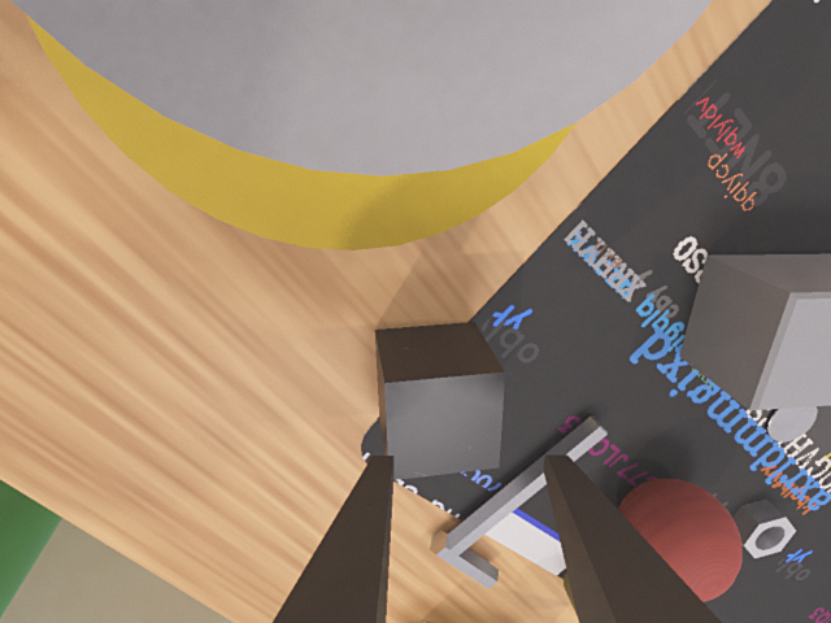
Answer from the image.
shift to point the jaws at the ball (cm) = 7.4 to the right; 5.0 down
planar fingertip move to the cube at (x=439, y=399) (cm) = 0.7 to the left; 0.8 up
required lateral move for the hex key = right
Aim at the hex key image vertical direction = down
